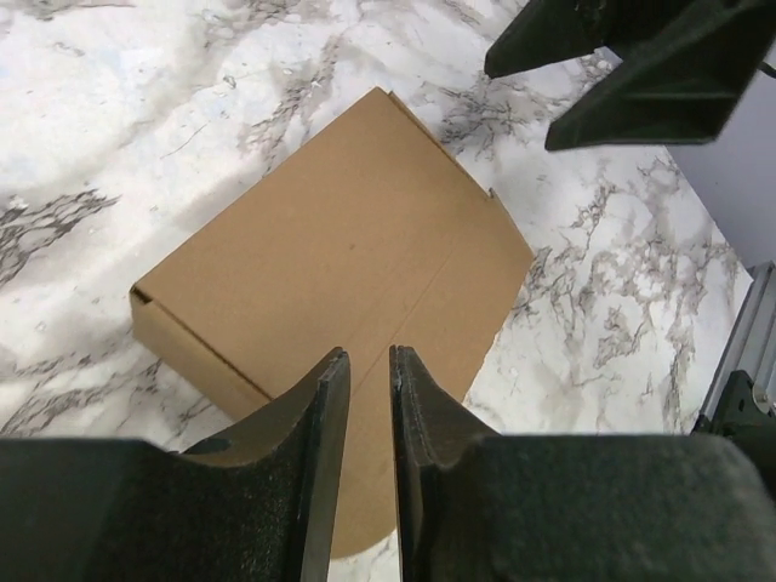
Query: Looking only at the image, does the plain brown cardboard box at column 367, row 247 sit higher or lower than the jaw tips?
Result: higher
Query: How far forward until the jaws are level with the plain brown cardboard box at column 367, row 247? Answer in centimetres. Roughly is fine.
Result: 8
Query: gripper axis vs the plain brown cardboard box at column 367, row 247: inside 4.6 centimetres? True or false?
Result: true
